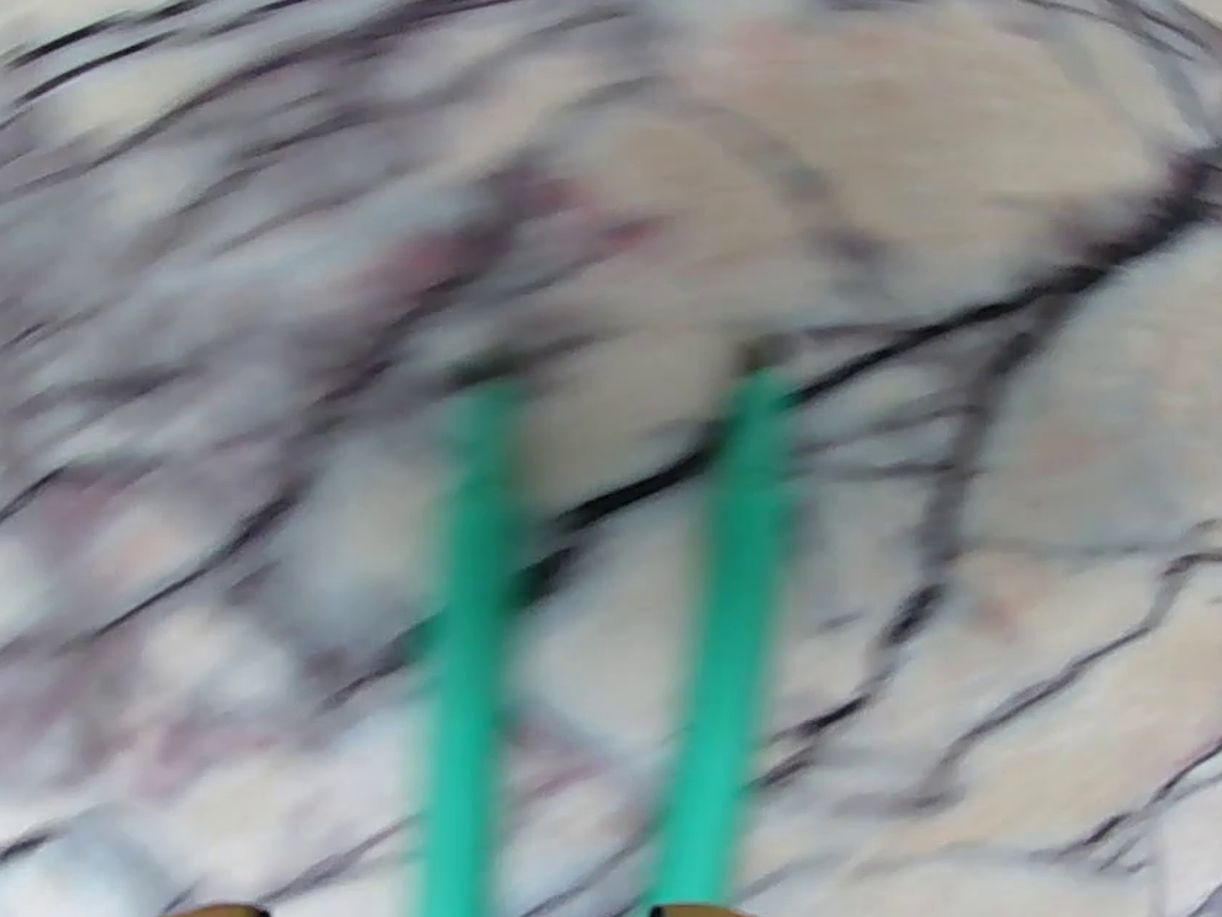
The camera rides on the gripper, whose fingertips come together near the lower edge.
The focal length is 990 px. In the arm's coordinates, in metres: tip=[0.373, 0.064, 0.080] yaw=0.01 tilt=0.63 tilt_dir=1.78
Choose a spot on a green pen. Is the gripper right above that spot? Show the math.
Green pen: pixel (483, 566)
Spot straight below the gripper: (546, 722)
Error right in the image ≈ -0.010 m
Error up in the image ≈ 0.030 m
Image right, in the arm's axes = (cos(yaw), sin(yaw)) = (cos(0.01), sin(0.01)) = (1.000, 0.010)
Image up, in the arm's axes = (-sin(yaw), cos(yaw)) = (-0.010, 1.000)
Move = error right × image right + error up × image up = -0.010 × (1.000, 0.010) + 0.030 × (-0.010, 1.000) = (-0.010, 0.030) m
New position = tip + move = (0.373, 0.064) + (-0.010, 0.030) = (0.363, 0.094) m
Distance to move = √((-0.010)² + 0.030²) = 0.032 m
Lined up (within 0.02 m)? 0.032 ≥ 0.02, so no
